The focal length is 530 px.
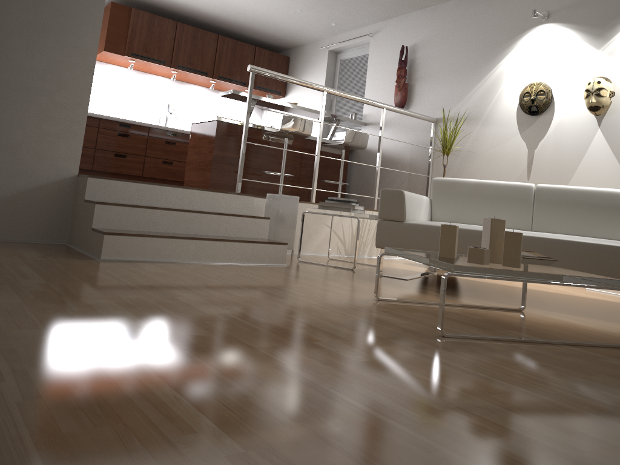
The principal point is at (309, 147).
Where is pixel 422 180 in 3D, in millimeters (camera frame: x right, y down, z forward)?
(1207, 349, 5699)

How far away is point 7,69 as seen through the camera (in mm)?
3243

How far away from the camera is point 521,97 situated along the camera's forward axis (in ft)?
16.0

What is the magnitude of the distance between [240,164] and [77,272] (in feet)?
6.48

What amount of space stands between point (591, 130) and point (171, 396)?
4.25 m

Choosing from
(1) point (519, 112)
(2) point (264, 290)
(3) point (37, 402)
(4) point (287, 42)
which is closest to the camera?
(3) point (37, 402)

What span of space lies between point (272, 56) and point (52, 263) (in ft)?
19.1

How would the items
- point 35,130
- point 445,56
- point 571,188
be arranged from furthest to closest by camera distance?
point 445,56, point 571,188, point 35,130

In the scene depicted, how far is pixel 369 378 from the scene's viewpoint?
128 centimetres

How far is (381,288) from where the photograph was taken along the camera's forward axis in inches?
115

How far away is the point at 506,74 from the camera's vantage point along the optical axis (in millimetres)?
5074

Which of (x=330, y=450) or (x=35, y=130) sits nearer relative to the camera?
(x=330, y=450)

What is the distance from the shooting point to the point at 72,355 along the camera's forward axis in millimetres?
1214

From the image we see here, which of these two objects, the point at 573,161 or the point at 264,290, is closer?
the point at 264,290

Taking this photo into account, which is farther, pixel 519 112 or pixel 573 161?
pixel 519 112

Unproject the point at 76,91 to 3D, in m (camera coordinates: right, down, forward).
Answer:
(-1.53, -0.37, 3.48)

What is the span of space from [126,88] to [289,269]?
190 inches

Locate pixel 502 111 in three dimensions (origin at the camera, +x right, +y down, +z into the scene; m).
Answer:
(1.83, -0.34, 5.05)

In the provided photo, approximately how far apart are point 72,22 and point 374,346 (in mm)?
2929

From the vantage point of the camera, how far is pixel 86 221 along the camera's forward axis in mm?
3141

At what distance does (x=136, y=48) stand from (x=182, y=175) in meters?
1.75

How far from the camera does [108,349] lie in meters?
1.28

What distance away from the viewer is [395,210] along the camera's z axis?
11.2 ft
